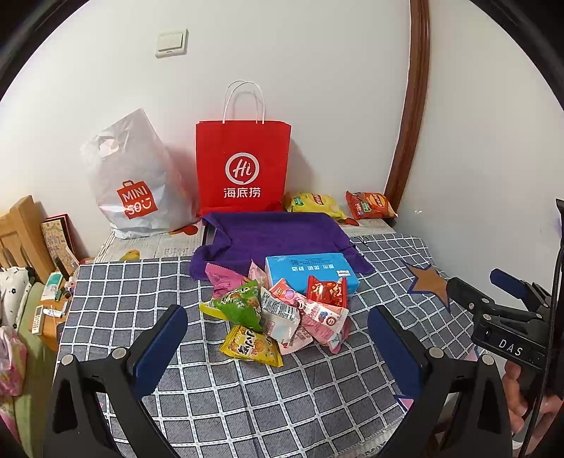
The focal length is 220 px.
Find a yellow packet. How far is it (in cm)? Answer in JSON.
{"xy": [243, 344], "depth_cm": 26.4}
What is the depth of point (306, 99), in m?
0.528
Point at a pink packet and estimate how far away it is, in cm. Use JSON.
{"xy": [224, 280], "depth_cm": 33.1}
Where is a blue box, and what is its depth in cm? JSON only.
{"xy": [326, 266], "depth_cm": 38.2}
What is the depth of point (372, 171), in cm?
72.7
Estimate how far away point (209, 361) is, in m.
0.266
